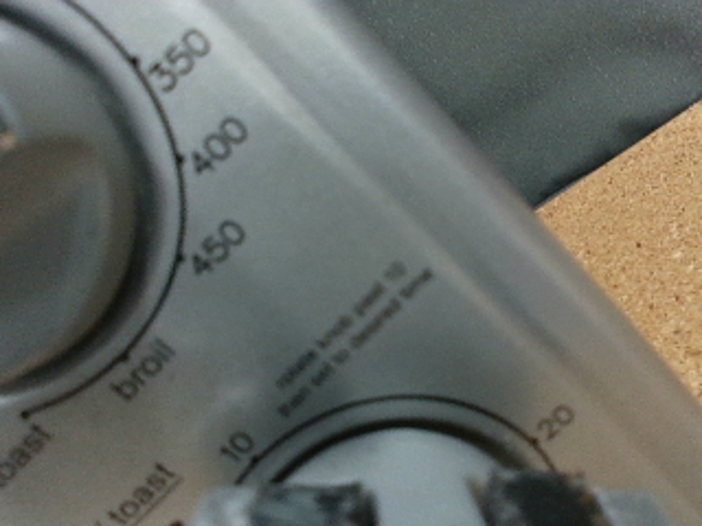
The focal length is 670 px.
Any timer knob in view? Yes.
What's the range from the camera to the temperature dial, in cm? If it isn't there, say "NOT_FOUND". 5.6
